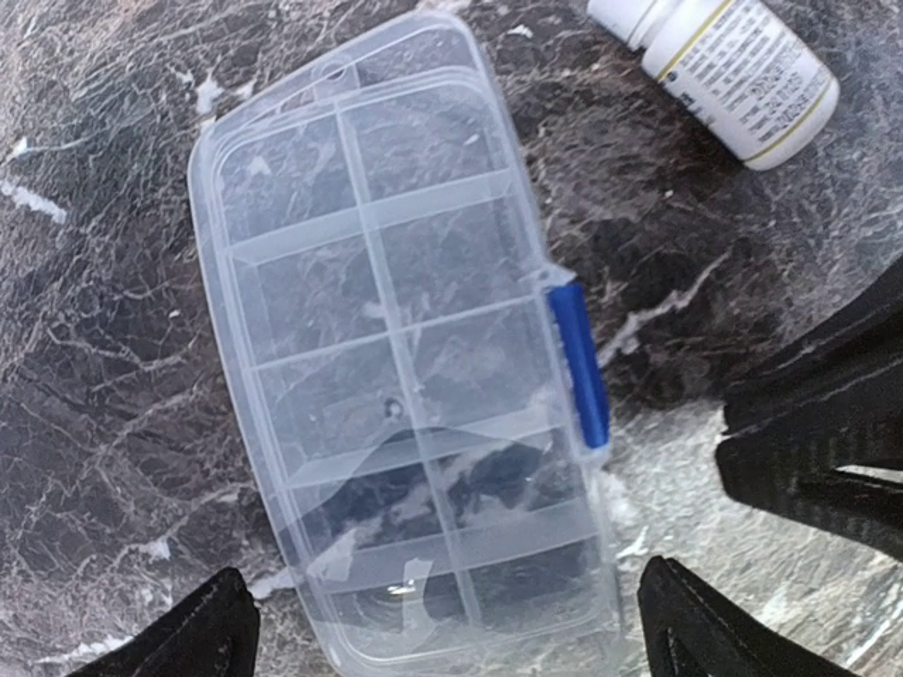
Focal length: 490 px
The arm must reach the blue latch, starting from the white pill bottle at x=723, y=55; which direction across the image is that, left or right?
left
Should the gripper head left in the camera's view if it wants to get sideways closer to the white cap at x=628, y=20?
no
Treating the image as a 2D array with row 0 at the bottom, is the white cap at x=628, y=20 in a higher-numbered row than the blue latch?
yes
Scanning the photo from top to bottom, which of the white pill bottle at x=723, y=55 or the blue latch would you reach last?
the blue latch
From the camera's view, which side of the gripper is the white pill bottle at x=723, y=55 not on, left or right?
left
